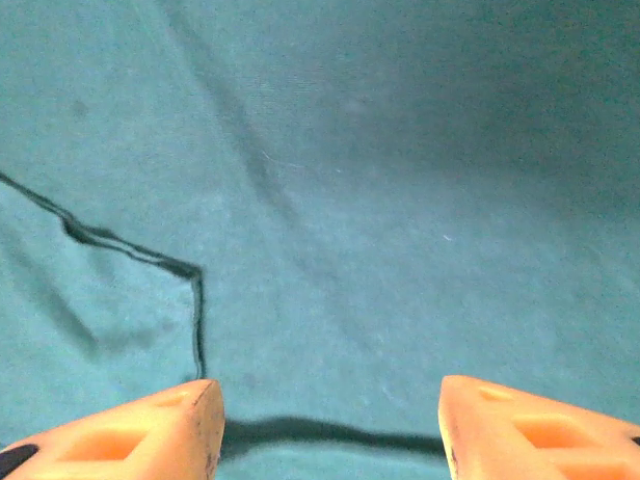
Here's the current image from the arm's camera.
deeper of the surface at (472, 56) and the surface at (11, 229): surface at (11, 229)
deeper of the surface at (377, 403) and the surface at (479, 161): surface at (377, 403)
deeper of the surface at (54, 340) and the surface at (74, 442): surface at (54, 340)
